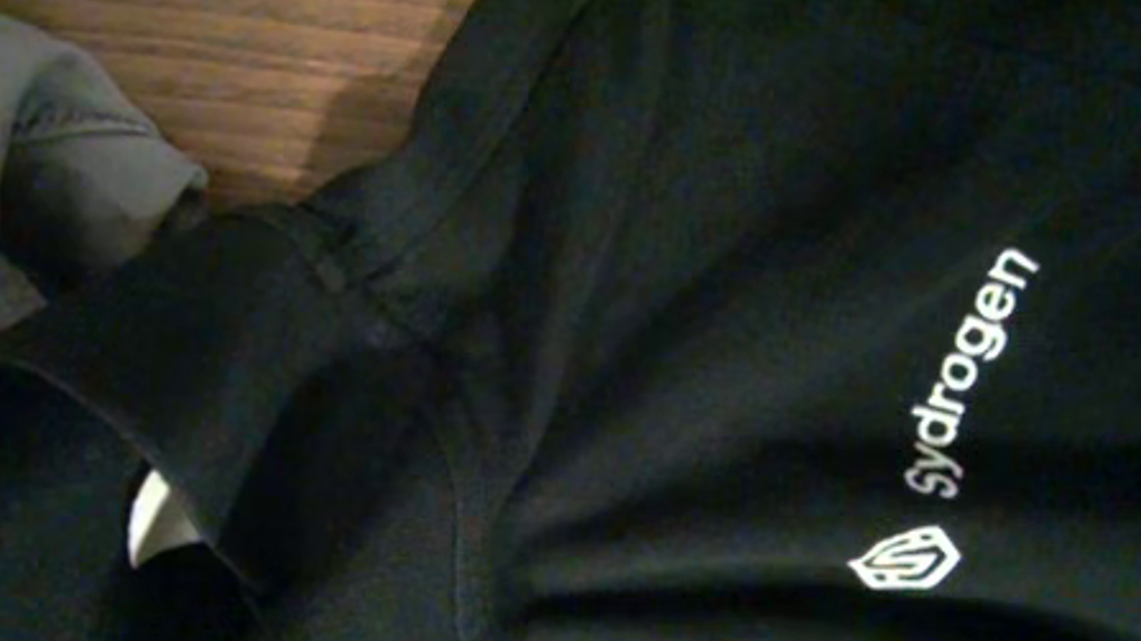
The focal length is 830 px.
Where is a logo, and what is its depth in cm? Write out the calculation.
Pixel: (912, 560)
Endpoints: (864, 580), (954, 546)
Size in pixels = sqrt((954 - 864)^2 + (580 - 546)^2) = 96 px
Real size ≈ 2.0 cm
Distance from the camera = focal length * real size / size in pixels = 830 * 2.0 / 96 = 17.3 cm
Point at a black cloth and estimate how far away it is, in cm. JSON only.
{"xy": [774, 389], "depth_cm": 17.7}
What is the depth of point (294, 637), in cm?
14.7
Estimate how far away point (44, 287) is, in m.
0.15
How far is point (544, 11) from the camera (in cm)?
17.0
